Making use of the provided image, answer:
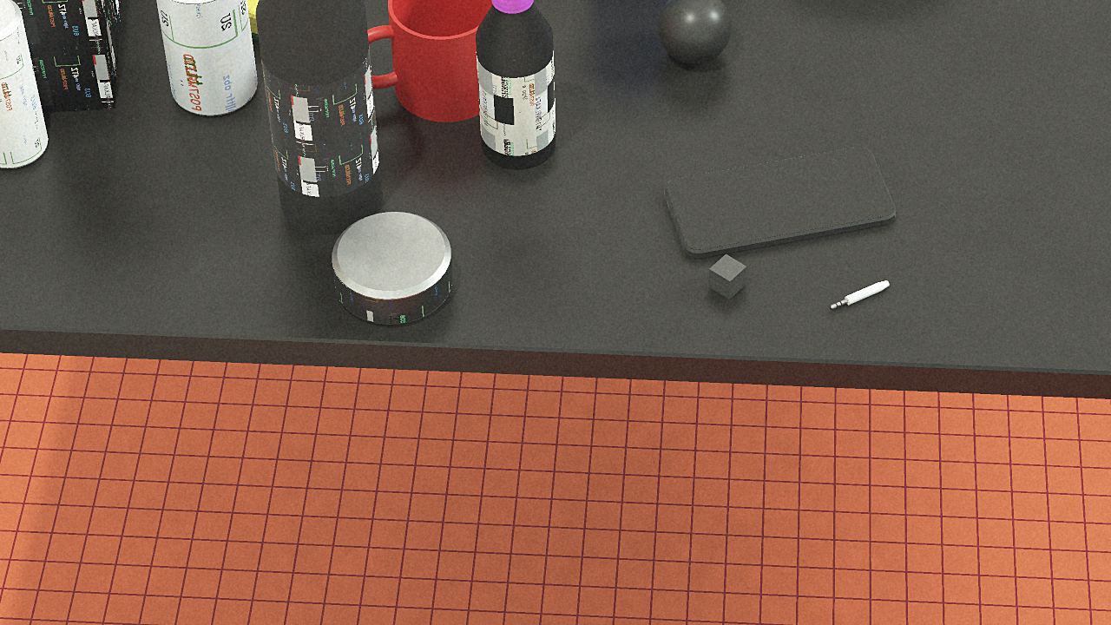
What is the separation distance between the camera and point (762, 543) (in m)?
2.717

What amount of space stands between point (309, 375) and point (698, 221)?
2.872ft

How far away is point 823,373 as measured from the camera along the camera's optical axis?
2.007m

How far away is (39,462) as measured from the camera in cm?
280.1

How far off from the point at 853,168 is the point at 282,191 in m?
0.421

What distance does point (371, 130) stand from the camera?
204.5cm

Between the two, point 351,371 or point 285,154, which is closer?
point 285,154

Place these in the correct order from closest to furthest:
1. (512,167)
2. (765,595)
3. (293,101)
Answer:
(293,101) → (512,167) → (765,595)

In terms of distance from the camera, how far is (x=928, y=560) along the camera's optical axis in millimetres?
2700

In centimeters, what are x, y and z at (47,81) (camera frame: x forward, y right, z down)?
(215.5, -38.4, -17.5)

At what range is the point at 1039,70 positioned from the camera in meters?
2.189

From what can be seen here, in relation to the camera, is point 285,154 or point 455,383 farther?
point 455,383

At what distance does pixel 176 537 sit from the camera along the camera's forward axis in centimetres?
273.6

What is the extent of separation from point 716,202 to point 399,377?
2.739 ft

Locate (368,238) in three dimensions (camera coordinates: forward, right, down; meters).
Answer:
(2.037, -0.133, -0.053)

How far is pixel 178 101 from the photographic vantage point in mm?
2174

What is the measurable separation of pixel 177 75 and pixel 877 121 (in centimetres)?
52.9
